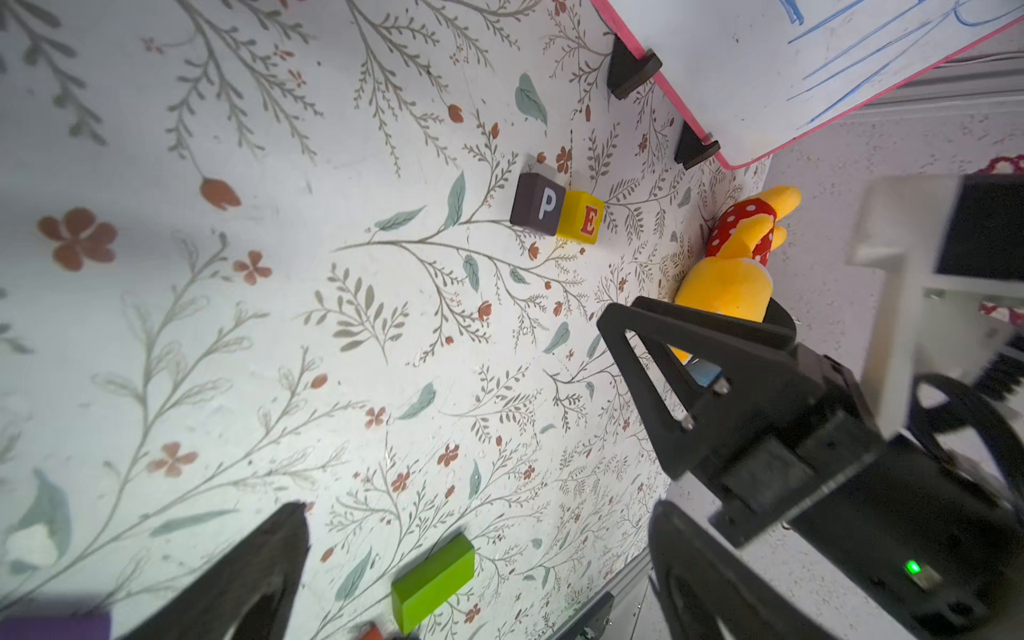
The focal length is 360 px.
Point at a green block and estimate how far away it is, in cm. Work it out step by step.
Pixel: (442, 574)
Edges: (417, 565), (447, 600)
Apparent size = √((447 - 417)² + (600 - 565)²) = 46 px
Physical size ≈ 3.4 cm
Distance = focal length × physical size / apparent size = 360 × 3.4 / 46 = 26.6 cm
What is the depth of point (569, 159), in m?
0.242
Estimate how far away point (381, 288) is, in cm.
17.7
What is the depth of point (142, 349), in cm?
12.4
